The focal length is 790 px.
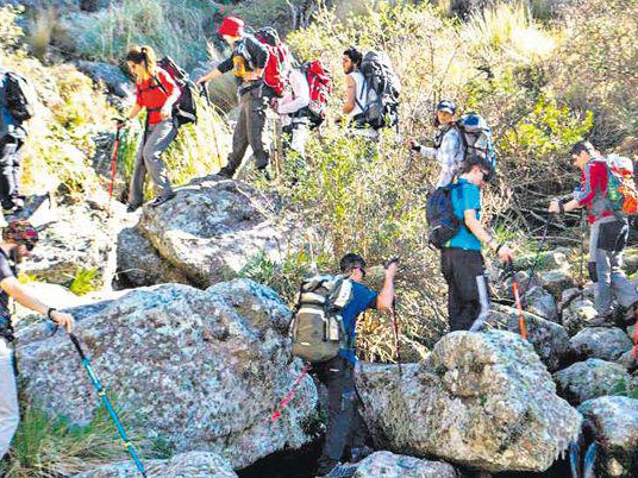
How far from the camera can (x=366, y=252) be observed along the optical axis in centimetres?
755

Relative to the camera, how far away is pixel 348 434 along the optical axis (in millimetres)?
5852

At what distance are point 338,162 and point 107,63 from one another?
8.09 meters

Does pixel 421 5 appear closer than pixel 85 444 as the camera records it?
No

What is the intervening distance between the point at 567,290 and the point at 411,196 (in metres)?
2.84

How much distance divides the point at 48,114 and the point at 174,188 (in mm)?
2707

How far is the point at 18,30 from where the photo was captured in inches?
431

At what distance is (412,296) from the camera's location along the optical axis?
7442 millimetres

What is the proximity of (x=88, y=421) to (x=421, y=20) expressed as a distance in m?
7.72

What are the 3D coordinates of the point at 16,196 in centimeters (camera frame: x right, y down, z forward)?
(-329, -46, 846)

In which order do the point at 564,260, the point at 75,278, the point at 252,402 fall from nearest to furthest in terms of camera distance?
1. the point at 252,402
2. the point at 75,278
3. the point at 564,260

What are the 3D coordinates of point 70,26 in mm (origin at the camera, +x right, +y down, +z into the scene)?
(-4660, -3990, 14641)

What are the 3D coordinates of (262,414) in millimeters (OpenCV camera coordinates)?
(-447, 1387, 6201)

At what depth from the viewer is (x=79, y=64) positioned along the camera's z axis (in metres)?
13.7

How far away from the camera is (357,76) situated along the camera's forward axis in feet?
29.0

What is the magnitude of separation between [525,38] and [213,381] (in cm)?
955

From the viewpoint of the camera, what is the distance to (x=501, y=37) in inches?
528

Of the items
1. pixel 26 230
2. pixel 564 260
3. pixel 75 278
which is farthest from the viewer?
pixel 564 260

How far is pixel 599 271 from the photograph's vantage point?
26.6 feet

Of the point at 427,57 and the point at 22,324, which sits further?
the point at 427,57

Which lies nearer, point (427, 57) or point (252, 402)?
point (252, 402)

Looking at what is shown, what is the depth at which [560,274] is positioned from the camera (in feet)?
32.1

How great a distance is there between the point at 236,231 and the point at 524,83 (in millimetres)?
6430
